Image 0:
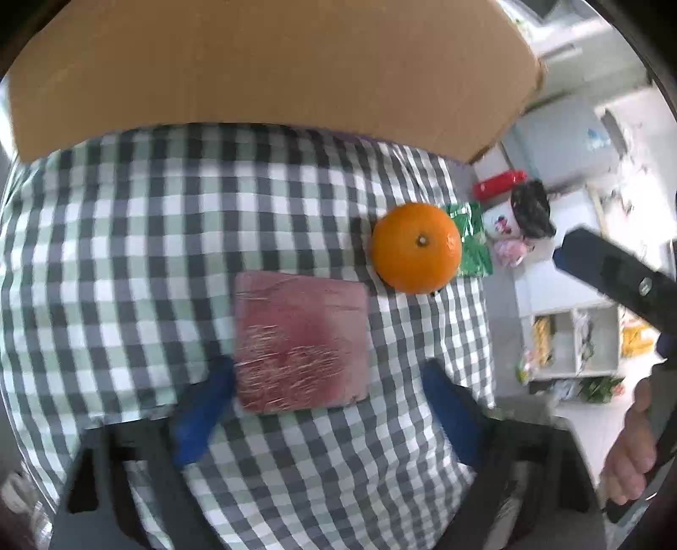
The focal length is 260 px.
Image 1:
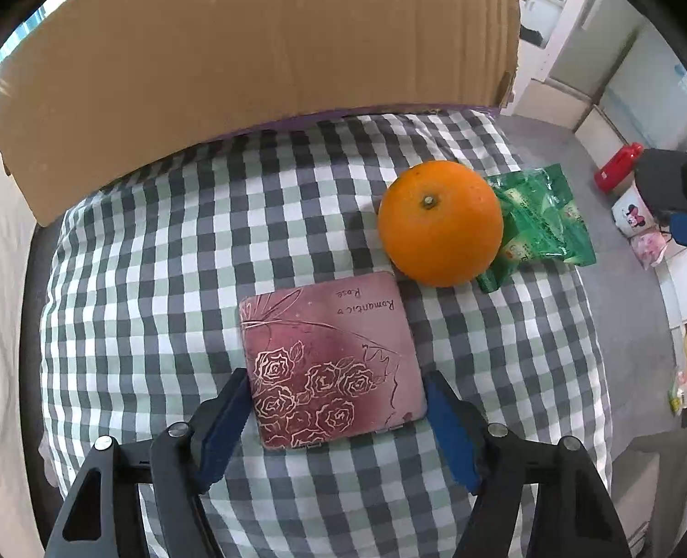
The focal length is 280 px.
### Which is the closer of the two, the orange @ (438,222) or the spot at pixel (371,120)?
The orange @ (438,222)

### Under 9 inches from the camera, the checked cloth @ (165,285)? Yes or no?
Yes

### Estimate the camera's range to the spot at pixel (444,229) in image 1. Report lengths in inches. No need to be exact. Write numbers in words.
Five inches

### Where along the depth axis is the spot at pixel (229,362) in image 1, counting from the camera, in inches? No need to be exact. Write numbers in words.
Six inches

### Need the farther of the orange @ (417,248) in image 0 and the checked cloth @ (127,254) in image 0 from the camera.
The orange

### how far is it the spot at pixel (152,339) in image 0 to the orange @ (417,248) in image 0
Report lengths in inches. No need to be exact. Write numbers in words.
Six inches

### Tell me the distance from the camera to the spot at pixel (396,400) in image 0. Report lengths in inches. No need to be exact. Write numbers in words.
Seven inches

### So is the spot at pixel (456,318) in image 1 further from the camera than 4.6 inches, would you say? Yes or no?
Yes

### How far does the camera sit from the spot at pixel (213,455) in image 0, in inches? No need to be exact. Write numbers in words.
Five inches

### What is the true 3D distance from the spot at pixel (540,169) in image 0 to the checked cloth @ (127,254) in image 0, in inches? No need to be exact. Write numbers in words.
Seventy-seven inches

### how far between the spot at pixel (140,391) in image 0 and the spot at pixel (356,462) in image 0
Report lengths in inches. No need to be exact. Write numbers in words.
Six inches

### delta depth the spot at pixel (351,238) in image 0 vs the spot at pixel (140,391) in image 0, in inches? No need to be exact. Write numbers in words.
Three inches

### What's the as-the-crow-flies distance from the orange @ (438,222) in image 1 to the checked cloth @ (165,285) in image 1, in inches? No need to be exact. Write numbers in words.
Seven inches

